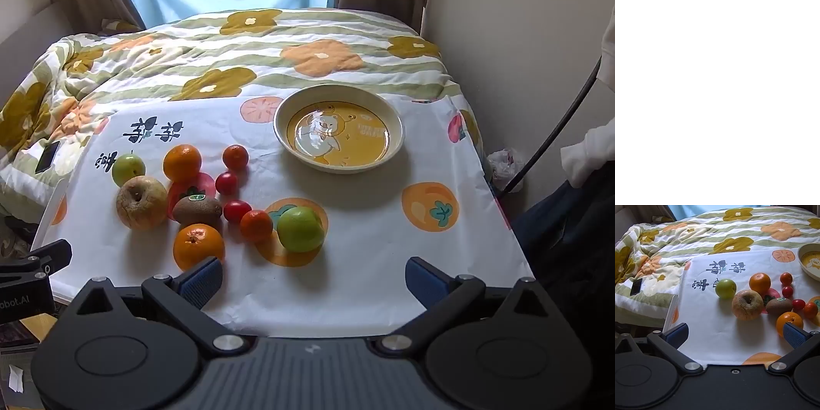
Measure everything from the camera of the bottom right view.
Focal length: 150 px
Q1. Can I get the width of the big wrinkled apple at x=747, y=305? Tell me briefly.
A1. Just about 2.8 inches.

Q2. Please compare the phone at x=636, y=286 and the kiwi at x=779, y=305 and say which is nearer to the camera. Answer in a sentence.
A2. It's the kiwi.

Q3. How far off is the kiwi at x=779, y=305 from the big wrinkled apple at x=747, y=305? Answer in a sentence.
A3. I get 3.0 inches.

